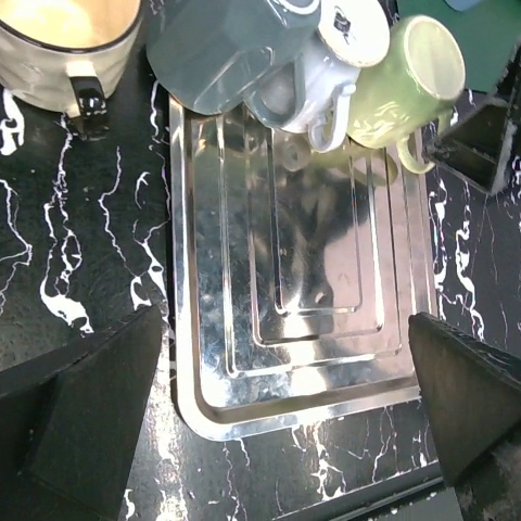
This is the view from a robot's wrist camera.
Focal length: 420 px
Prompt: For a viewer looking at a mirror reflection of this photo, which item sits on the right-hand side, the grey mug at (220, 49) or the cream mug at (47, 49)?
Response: The cream mug

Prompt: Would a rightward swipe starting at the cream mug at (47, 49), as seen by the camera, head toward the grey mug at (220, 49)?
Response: Yes

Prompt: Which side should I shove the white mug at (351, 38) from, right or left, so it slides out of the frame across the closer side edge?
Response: Left

